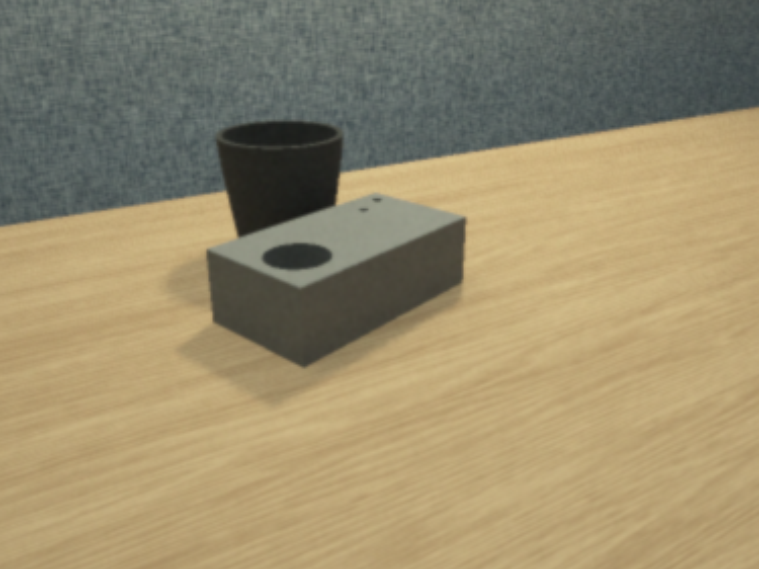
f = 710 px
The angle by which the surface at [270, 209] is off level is 82°.
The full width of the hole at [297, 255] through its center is 0.036 metres.
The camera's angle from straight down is 65°.
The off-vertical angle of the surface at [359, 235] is 90°.
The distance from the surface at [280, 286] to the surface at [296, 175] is 0.112 metres.
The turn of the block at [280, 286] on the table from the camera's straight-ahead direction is 41°.
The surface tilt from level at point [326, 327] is 90°.
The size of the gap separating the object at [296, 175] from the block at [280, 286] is 0.015 metres.
